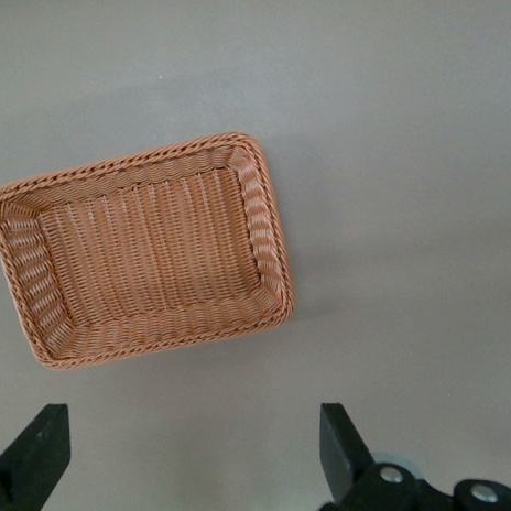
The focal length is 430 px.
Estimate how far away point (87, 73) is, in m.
0.543
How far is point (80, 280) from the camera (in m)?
0.589
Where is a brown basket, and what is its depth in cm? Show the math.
Pixel: (151, 251)
Edge pixels: (9, 285), (279, 223)
Span in the image = sqrt((279 - 9)**2 + (285 - 223)**2) = 277 px
Physical span ~ 34.3 cm
Depth = focal length * physical span / span in the image = 430 * 34.3 / 277 = 53.2 cm
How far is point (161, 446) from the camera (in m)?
0.633
